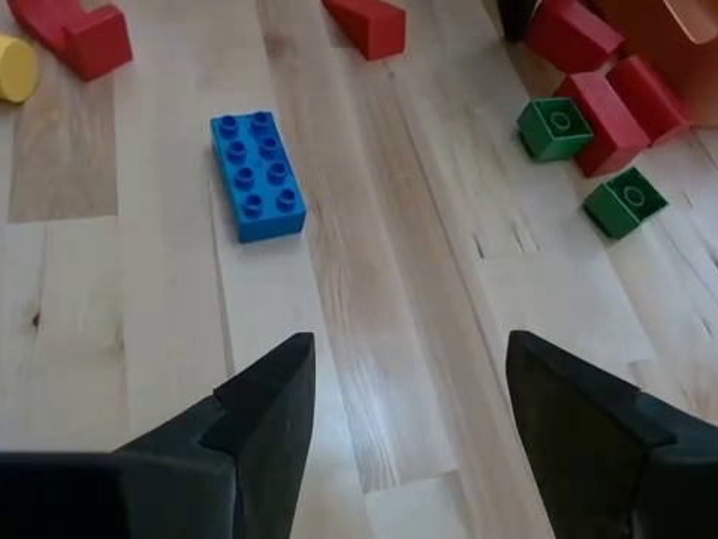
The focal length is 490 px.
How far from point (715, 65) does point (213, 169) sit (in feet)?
1.051

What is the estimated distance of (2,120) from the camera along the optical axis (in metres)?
0.241

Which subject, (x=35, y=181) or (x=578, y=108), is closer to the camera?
(x=35, y=181)

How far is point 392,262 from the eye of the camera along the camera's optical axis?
25.2 cm

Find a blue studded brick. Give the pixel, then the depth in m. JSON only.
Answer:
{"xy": [258, 174], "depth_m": 0.237}

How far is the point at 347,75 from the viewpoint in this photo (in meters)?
0.307

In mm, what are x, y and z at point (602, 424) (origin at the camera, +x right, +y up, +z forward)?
(34, -21, 66)

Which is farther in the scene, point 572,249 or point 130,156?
point 572,249

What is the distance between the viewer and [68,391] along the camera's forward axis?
193 mm

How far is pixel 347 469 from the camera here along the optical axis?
20.2 cm

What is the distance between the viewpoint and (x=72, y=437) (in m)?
0.186

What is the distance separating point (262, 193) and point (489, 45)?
0.224m

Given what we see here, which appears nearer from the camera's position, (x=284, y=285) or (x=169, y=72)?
(x=284, y=285)

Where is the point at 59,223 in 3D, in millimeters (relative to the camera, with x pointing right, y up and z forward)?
(-138, 21, 223)

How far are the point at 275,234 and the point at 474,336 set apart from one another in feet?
0.366

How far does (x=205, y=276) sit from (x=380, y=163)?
0.388 feet

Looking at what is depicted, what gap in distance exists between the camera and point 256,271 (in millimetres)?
233

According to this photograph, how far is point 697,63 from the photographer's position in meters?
0.314
